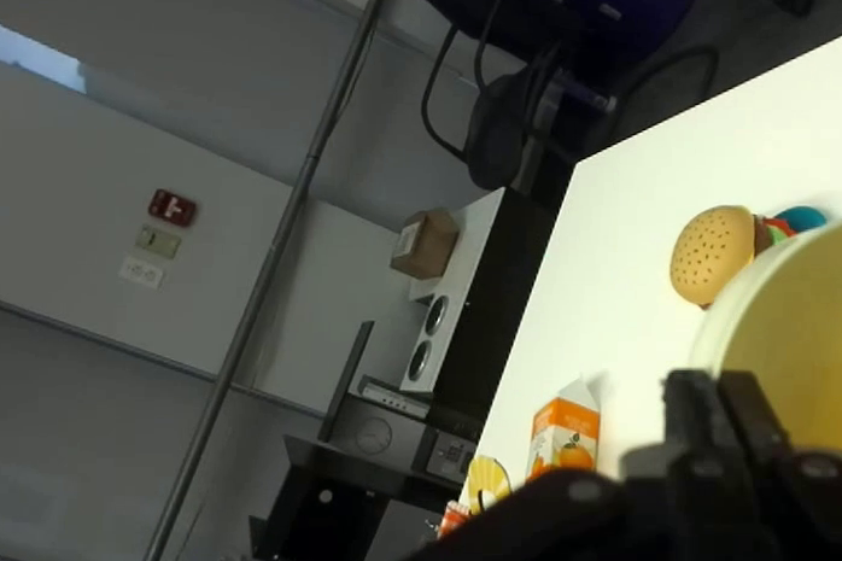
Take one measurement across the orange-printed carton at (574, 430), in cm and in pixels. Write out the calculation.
Real span ≈ 5.2 cm
Endpoints: (533, 428), (599, 432)
Span in the image = √((599 − 533)² + (432 − 428)²) = 66 px
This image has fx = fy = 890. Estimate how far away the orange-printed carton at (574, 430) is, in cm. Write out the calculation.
Distance from the camera = focal length × real span / span in the image = 890 × 5.2 / 66 = 70.1 cm
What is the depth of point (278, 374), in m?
2.734
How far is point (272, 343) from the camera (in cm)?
272.8
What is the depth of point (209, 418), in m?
2.623
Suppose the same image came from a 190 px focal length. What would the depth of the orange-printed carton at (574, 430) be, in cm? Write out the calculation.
Distance from the camera = focal length × real span / span in the image = 190 × 5.2 / 66 = 15.0 cm
